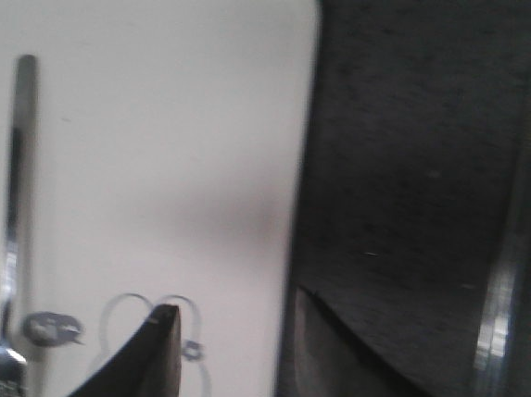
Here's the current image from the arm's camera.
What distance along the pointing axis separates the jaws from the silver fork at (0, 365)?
0.077 metres
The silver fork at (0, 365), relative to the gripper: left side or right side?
Left
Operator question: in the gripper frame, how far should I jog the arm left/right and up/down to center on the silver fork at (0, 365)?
0.111 metres to the left, then 0.072 metres down
